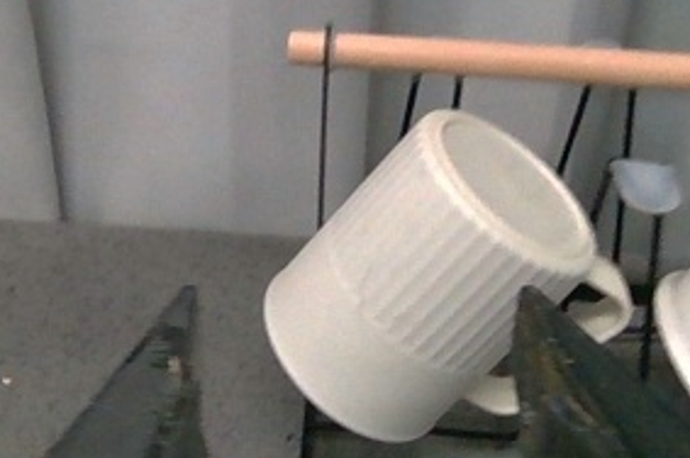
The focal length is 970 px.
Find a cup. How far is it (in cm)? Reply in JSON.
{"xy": [391, 313], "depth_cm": 31.9}
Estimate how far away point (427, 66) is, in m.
0.355
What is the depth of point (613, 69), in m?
0.344
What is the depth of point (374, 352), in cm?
32.5
